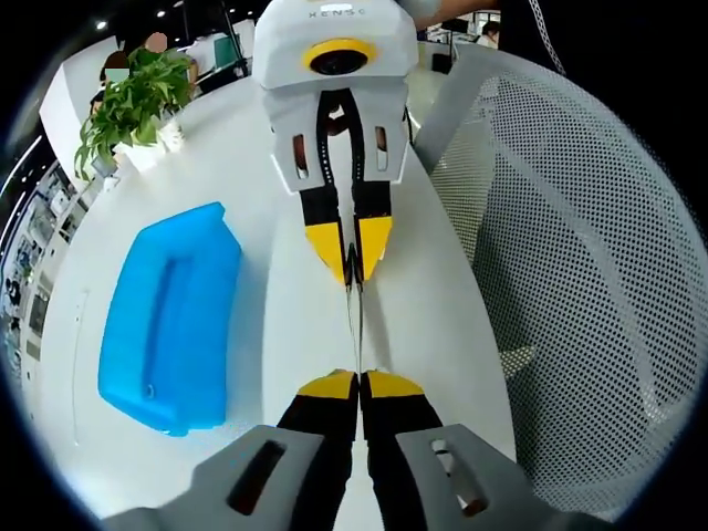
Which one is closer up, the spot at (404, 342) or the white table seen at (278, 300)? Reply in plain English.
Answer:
Looking at the spot at (404, 342) and the white table seen at (278, 300), the camera sits closer to the spot at (404, 342).
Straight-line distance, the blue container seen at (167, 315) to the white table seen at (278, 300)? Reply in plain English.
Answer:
Measured point to point, the blue container seen at (167, 315) and the white table seen at (278, 300) are 11.9 cm apart.
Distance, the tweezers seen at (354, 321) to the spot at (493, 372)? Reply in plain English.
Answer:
A straight line from the tweezers seen at (354, 321) to the spot at (493, 372) would be 10.2 cm long.
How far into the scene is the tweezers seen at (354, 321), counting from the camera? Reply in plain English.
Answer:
The tweezers seen at (354, 321) lies at roughly 15.2 cm from the camera.
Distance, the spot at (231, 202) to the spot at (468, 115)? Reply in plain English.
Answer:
The spot at (468, 115) lies at a distance from the spot at (231, 202) of about 29.2 cm.
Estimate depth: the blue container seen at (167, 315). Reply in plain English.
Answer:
The blue container seen at (167, 315) is at a depth of 16.0 cm.
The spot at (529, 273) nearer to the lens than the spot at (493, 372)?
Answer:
no
